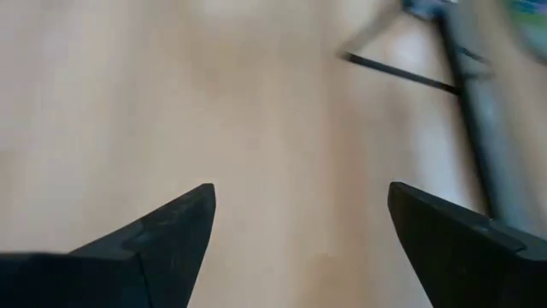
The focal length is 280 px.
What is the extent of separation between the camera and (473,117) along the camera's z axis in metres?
0.41

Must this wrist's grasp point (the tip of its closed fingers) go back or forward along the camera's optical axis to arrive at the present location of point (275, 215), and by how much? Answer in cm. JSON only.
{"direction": "forward", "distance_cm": 13.1}

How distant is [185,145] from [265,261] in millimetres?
115

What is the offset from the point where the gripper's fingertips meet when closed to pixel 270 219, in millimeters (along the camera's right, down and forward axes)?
(-12, 37, 128)

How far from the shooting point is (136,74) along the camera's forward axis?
0.738 feet

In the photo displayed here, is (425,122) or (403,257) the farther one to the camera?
(425,122)

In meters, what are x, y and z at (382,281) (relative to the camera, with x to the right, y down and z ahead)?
(0.107, 0.122, 0.267)

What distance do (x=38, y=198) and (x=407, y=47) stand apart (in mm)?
448

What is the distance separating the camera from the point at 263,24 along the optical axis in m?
0.30

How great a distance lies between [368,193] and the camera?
11.42 inches

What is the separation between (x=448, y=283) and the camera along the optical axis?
0.246 ft

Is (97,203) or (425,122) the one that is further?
(425,122)

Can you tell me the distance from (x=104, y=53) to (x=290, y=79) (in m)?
0.17

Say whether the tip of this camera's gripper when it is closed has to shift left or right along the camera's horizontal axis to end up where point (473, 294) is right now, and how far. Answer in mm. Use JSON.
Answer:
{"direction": "right", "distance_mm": 38}

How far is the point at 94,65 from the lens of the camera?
21.3 centimetres

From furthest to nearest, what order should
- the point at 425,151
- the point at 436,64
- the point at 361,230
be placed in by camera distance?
the point at 436,64, the point at 425,151, the point at 361,230

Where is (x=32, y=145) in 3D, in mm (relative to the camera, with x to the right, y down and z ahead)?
(-159, -6, 182)

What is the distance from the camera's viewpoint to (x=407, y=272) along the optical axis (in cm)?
28.1

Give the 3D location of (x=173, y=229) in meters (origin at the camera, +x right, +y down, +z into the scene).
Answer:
(-0.026, 0.020, 0.073)

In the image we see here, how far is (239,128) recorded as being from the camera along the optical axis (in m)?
0.25

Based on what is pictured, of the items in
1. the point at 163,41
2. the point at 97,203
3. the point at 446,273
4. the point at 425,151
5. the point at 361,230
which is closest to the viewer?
the point at 446,273

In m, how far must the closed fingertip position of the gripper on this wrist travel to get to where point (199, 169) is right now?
0.13

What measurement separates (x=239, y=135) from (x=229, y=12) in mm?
134

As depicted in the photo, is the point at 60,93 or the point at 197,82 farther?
the point at 197,82

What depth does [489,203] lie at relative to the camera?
0.37 metres

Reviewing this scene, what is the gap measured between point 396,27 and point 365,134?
7.85 inches

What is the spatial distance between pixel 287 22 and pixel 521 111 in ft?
1.47
